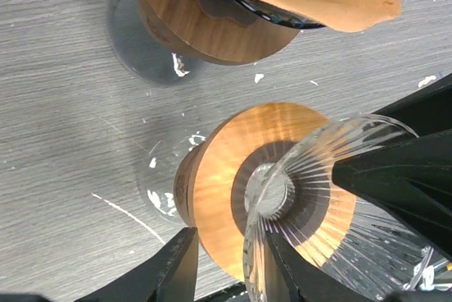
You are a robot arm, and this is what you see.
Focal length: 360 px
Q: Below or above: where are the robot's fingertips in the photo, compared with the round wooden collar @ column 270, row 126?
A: below
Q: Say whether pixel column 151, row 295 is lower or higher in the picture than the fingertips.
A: lower
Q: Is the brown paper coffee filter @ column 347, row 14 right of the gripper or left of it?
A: right
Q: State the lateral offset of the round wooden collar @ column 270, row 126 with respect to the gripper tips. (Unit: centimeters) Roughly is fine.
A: 2cm to the right
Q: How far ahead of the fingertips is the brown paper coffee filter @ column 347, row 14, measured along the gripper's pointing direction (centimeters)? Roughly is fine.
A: 3cm
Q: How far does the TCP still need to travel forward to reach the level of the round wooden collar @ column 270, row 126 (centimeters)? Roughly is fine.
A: 6cm
